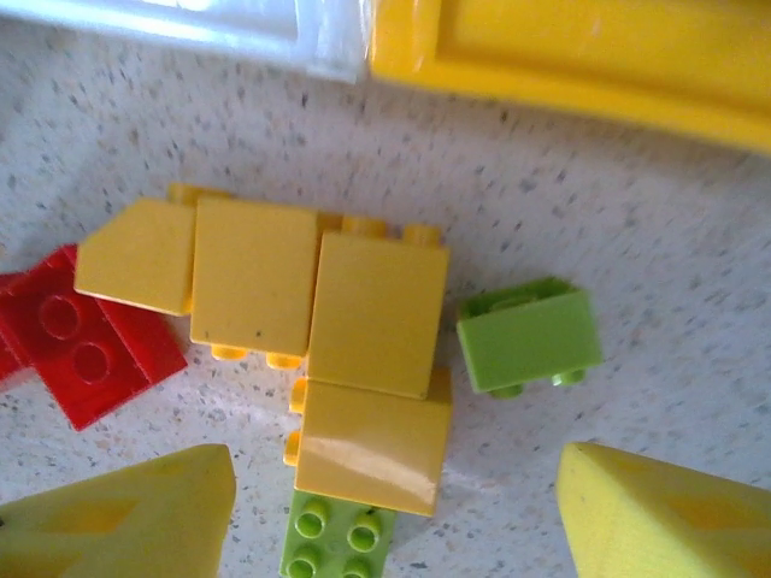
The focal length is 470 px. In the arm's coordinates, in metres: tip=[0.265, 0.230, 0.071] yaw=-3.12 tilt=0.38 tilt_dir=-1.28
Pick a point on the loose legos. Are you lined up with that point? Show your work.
Loose legos: at (363, 313)
Spot straight below the gripper: (404, 419)
Offset right in the image: about -0.010 m
Offset up in the image: about 0.028 m
Image right, in the arm's axes = (cos(yaw), sin(yaw)) = (cos(-3.12), sin(-3.12)) = (-1.000, -0.022)
Image up, in the arm's axes = (-sin(yaw), cos(yaw)) = (0.022, -1.000)
Move = offset right * image right + offset up * image up = -0.010 * (-1.000, -0.022) + 0.028 * (0.022, -1.000) = (0.011, -0.028) m
Goal = tip + move = (0.265, 0.230) + (0.011, -0.028) = (0.276, 0.202) m
Length of the move = sqrt(0.011^2 + (-0.028)^2) = 0.030 m
Lined up (within 0.02 m)? 0.030 >= 0.02, so no
